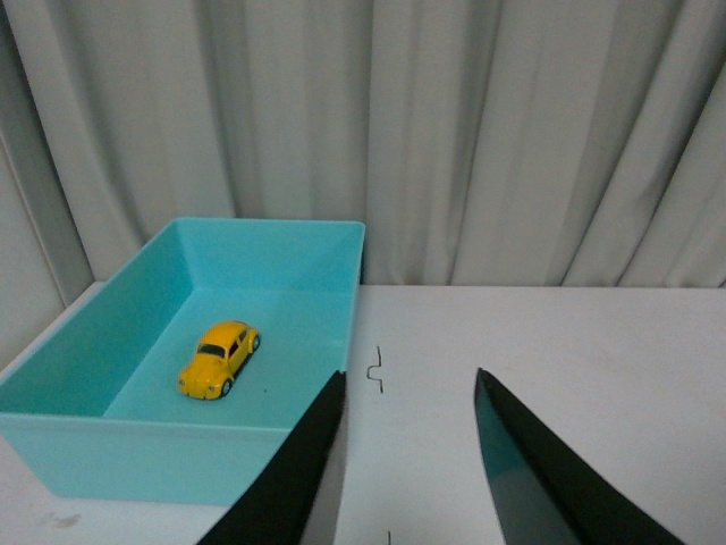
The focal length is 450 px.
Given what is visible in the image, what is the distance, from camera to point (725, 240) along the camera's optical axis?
0.57m

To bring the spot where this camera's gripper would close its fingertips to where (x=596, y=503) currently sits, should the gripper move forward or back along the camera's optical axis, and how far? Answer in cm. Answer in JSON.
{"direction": "back", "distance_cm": 3.8}

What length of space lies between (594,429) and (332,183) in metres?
0.38

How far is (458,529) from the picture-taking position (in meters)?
0.34

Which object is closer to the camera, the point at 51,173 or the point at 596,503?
the point at 596,503

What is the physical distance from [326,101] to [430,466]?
383mm

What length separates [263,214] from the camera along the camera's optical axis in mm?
578

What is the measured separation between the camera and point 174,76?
18.82 inches

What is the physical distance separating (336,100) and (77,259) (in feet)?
1.32

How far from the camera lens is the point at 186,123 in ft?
1.66

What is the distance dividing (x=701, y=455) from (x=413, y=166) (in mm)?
397

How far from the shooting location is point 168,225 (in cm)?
54.5

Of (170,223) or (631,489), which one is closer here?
(631,489)

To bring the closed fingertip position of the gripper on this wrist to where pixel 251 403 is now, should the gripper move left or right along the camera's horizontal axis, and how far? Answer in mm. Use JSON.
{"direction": "left", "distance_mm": 116}

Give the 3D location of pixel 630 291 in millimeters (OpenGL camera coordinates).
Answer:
(366, -17, -616)

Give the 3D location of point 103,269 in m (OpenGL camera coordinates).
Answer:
(-0.357, 0.013, -0.620)

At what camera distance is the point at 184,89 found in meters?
0.48

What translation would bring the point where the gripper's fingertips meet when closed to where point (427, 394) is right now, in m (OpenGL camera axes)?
(0.055, -0.094, -0.350)

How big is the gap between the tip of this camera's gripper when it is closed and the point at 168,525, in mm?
324

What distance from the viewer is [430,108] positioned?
486 millimetres

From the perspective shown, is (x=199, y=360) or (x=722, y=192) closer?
(x=199, y=360)

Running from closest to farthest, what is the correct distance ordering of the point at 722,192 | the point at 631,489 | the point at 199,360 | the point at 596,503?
the point at 596,503, the point at 631,489, the point at 199,360, the point at 722,192

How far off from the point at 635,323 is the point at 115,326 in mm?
593

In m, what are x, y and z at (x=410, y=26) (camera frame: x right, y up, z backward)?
(0.046, 0.246, -0.439)

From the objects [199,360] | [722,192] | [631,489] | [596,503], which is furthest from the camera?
[722,192]

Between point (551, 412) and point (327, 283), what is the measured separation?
0.999 feet

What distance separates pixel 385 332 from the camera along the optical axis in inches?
21.05
